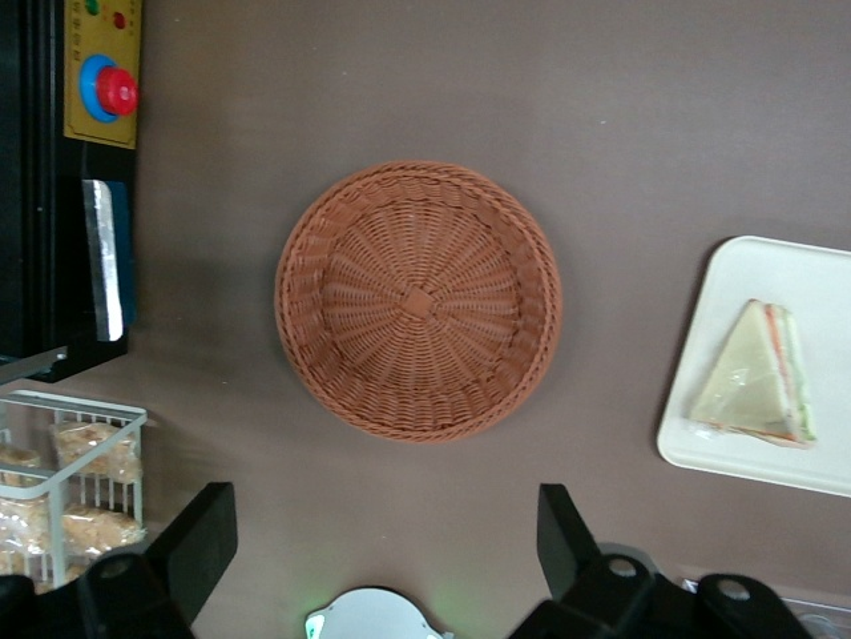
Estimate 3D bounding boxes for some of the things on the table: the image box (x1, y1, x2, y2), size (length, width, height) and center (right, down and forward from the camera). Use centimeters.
round brown wicker basket: [275, 161, 561, 442]; [28.5, 28.2, 5.9]; [-0.9, -1.6, 55.2] cm

